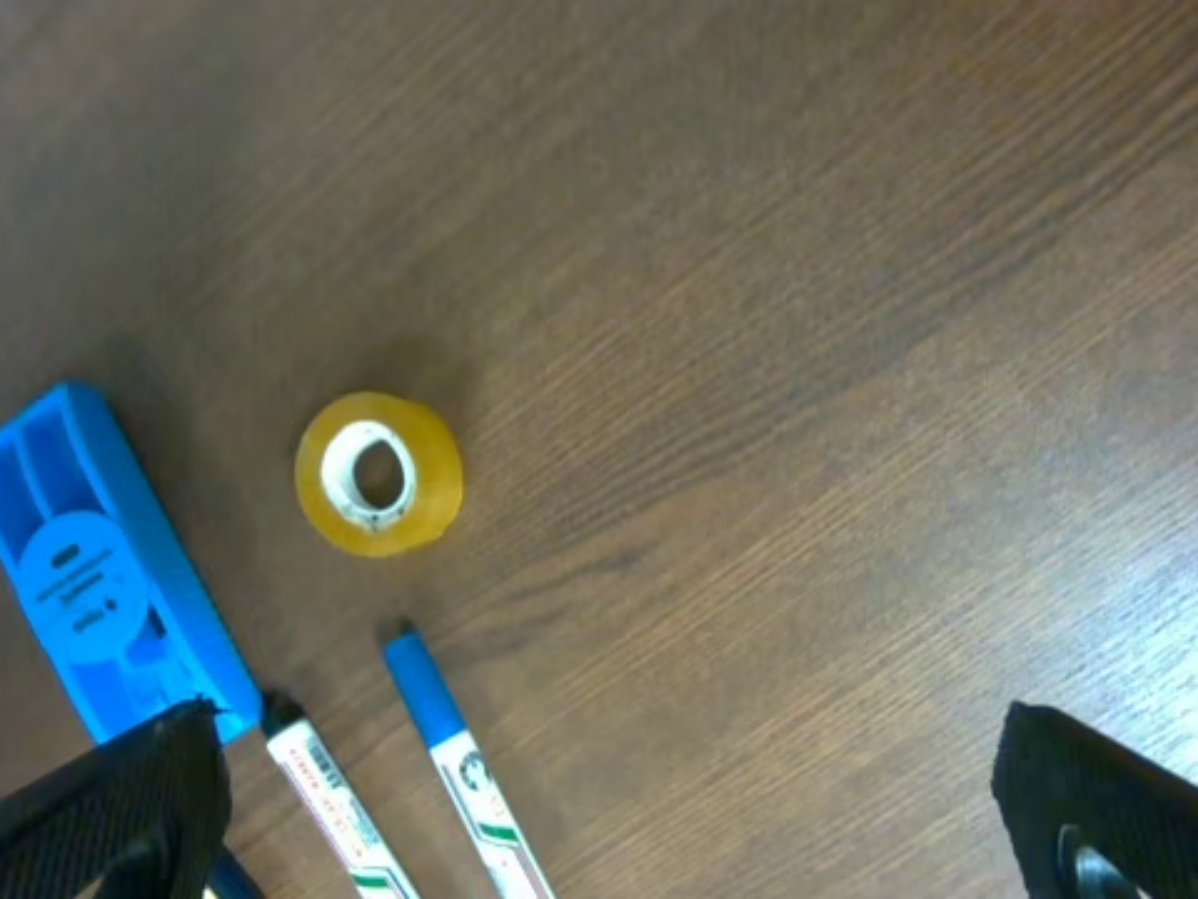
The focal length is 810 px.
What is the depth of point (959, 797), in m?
0.256
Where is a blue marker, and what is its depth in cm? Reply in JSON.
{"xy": [452, 747], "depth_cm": 27.3}
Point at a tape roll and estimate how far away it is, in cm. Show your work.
Position in the image: (373, 423)
Edge pixels: (295, 474), (462, 474)
Size in pixels = 462 − 295 = 167 px
Real size ≈ 5.8 cm
Distance from the camera = focal length × real size / size in pixels = 810 × 5.8 / 167 = 28.1 cm
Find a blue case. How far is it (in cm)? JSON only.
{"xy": [103, 575], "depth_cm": 28.3}
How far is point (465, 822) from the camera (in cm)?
27.2
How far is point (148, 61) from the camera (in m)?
0.323
